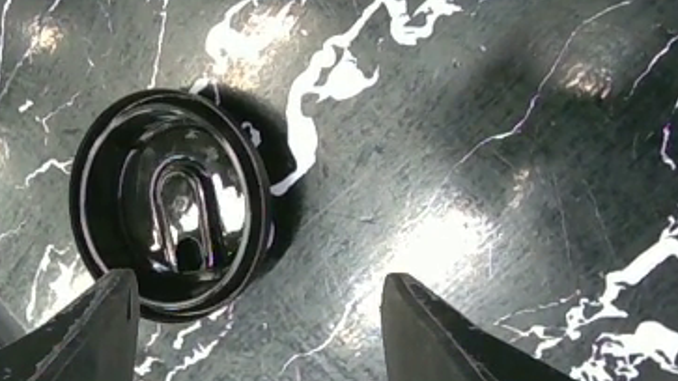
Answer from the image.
How far left/right must the TCP travel to sit in line with the black lid located at [170, 195]? Roughly is fine.
=> 4cm to the left
Along the gripper's forward direction, how far do the fingertips have left to the black lid located at [170, 195]? Roughly is fine.
=> 11cm
